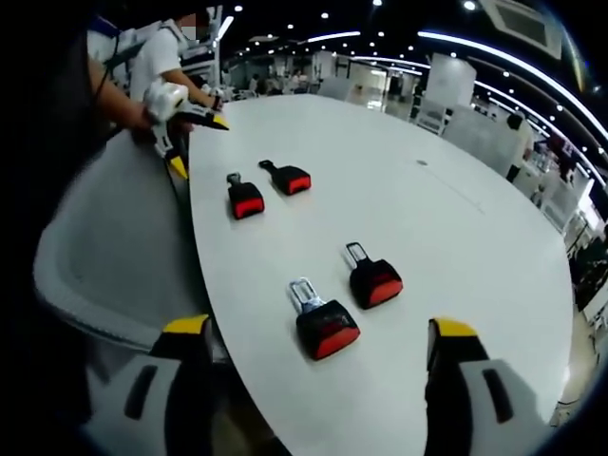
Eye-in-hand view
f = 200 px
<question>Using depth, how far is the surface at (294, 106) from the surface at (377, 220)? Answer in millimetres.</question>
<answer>1052</answer>
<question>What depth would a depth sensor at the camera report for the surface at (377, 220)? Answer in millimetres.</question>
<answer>317</answer>
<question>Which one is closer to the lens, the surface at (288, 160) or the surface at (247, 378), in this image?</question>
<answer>surface at (247, 378)</answer>
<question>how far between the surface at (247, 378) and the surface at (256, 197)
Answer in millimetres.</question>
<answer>244</answer>
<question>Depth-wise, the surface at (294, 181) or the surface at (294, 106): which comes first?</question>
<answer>surface at (294, 181)</answer>
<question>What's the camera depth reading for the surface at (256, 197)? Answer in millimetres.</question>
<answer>295</answer>
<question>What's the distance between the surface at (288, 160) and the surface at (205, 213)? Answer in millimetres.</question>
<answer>242</answer>
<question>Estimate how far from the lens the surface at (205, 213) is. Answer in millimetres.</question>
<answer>310</answer>
